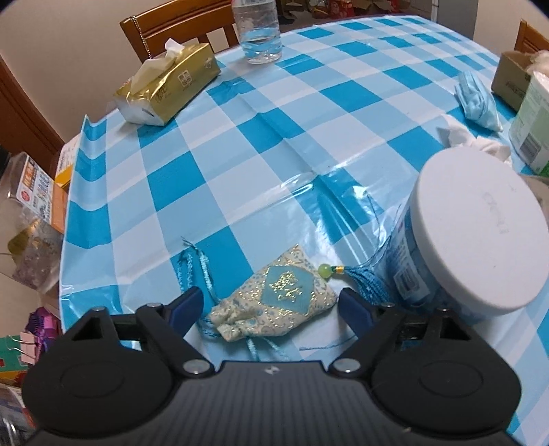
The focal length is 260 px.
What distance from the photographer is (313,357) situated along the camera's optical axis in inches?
5.76

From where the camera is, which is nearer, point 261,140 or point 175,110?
point 261,140

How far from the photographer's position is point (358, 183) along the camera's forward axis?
202 millimetres

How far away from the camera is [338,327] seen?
0.501 feet

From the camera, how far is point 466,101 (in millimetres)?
214

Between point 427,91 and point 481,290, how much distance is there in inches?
11.70

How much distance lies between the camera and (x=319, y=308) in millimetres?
146

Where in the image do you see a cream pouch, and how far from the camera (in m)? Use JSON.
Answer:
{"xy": [275, 295], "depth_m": 0.146}

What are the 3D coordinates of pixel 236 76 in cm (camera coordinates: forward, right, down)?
(32.5, -5.2, -22.7)

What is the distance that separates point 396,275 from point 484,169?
0.087 m

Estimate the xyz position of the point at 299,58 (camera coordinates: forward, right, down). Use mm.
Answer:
(327, 42, -266)

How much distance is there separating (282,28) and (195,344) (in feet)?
10.751

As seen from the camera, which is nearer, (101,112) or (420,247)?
(420,247)

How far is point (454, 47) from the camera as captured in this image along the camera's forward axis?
328 millimetres

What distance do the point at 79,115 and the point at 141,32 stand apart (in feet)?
4.755

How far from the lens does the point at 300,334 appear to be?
15.5 centimetres

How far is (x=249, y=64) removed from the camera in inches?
13.40

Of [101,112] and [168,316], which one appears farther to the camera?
[101,112]

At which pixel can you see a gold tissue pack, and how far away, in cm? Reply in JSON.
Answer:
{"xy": [168, 85], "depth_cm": 26.8}
